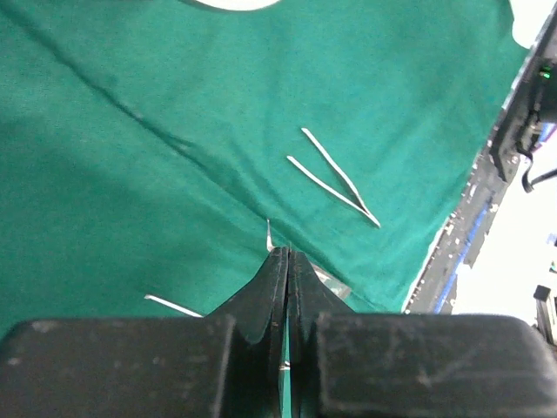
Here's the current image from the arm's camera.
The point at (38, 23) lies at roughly 0.105 meters from the camera.
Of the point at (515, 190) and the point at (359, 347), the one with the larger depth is the point at (515, 190).
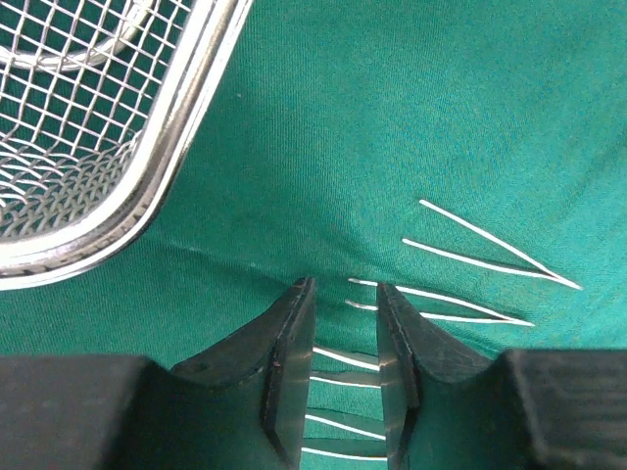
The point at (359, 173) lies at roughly 0.144 meters from the camera.
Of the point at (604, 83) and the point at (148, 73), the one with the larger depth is the point at (604, 83).
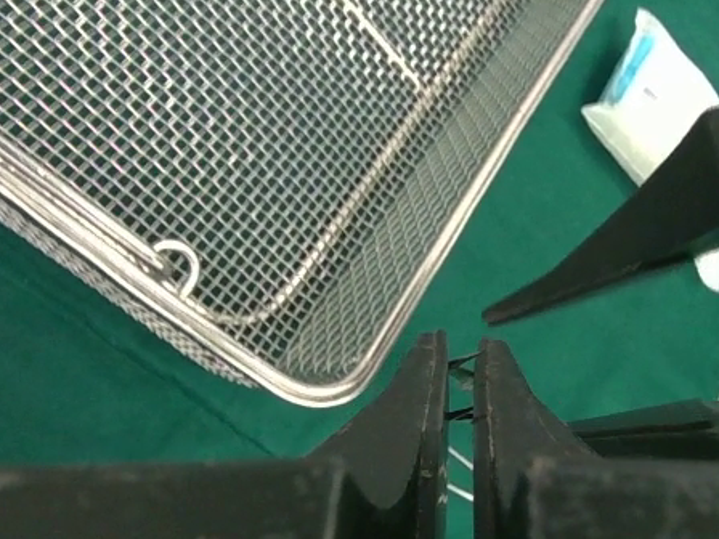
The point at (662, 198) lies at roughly 0.151 meters from the camera.
